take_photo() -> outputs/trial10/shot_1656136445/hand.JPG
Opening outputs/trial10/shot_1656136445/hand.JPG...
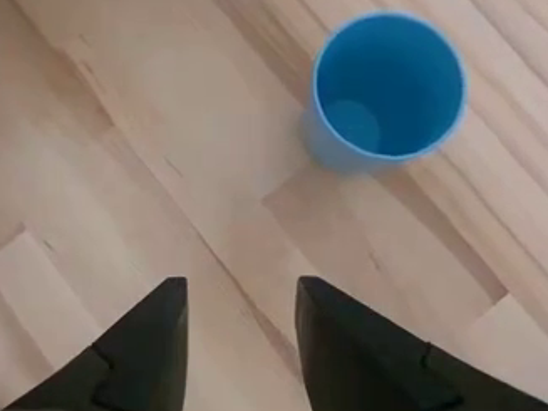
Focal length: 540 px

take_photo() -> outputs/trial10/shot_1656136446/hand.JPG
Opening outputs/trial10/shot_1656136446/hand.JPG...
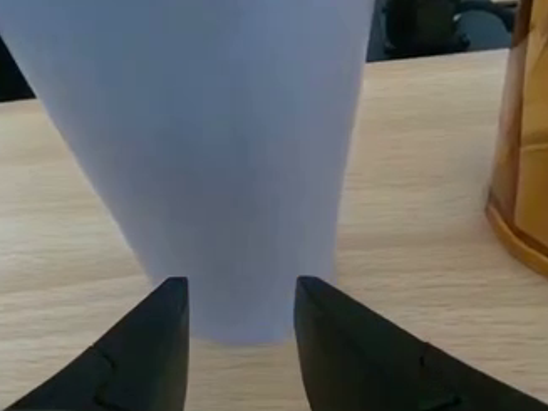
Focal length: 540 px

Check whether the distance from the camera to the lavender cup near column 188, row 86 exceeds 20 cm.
no
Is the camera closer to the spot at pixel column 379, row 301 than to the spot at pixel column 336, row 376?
no
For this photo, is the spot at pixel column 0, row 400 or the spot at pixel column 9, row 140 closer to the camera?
The spot at pixel column 0, row 400, I think.
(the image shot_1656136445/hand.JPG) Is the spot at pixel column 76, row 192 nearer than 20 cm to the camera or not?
no
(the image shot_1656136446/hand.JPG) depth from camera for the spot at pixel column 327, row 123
I'd estimate 11.0 cm.
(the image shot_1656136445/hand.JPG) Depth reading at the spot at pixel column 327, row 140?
Estimated at 30.3 cm.
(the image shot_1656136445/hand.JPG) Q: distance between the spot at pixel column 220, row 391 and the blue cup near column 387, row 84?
Best guess: 22.6 cm.
